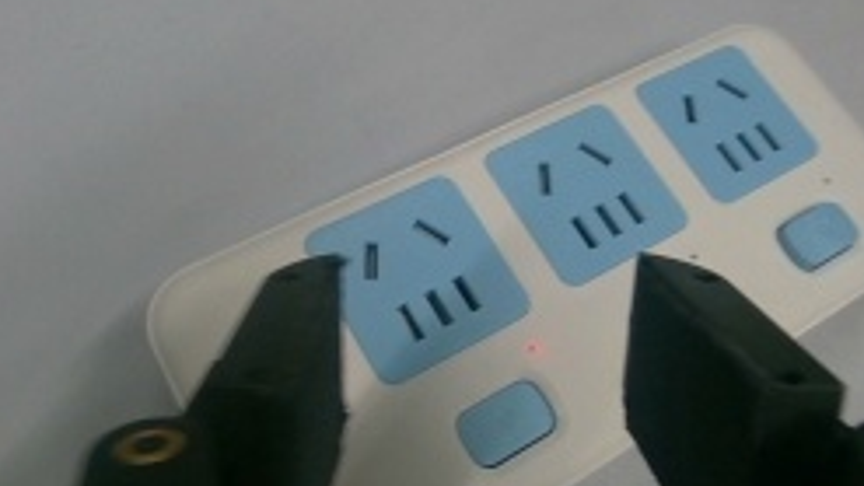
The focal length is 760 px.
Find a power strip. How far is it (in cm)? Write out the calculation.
Location: (704, 162)
Endpoints: (462, 145), (629, 441)
Size in pixels = sqrt((629 - 462)^2 + (441 - 145)^2) = 340 px
True size ≈ 6.9 cm
Distance from the camera = focal length * true size / size in pixels = 760 * 6.9 / 340 = 15.4 cm
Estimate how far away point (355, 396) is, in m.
0.138
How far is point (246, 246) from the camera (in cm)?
14.6
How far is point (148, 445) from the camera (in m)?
0.069
